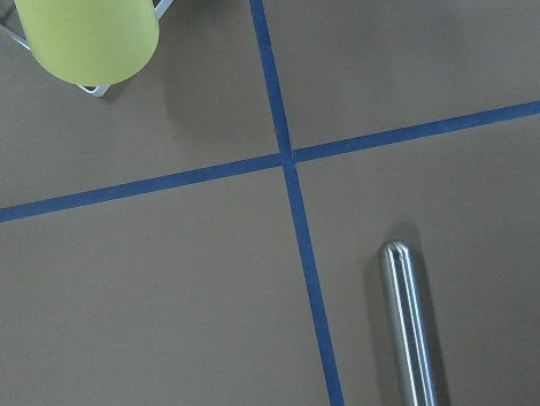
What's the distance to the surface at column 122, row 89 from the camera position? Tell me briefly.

Close to 40.1 centimetres.

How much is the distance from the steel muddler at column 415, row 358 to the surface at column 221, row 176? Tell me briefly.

Just about 18.9 centimetres.

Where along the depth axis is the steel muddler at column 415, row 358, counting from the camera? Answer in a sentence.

The steel muddler at column 415, row 358 sits about 37.1 centimetres away.

